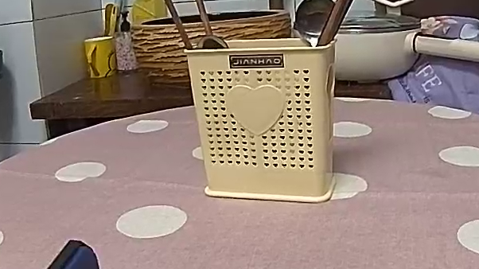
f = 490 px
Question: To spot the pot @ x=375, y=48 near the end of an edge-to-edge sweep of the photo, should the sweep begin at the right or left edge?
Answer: left

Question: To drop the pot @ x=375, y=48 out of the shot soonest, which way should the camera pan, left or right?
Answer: left

